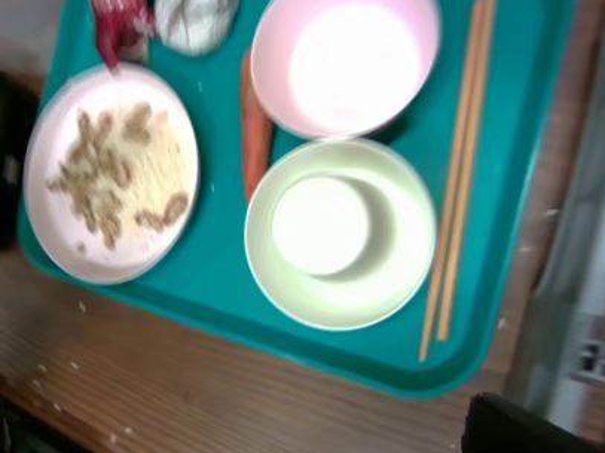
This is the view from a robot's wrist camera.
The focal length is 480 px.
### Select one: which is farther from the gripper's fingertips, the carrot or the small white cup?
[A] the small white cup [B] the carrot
B

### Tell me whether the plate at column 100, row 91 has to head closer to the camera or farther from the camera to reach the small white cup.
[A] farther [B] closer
B

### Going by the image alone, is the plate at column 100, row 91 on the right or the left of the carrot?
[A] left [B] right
A

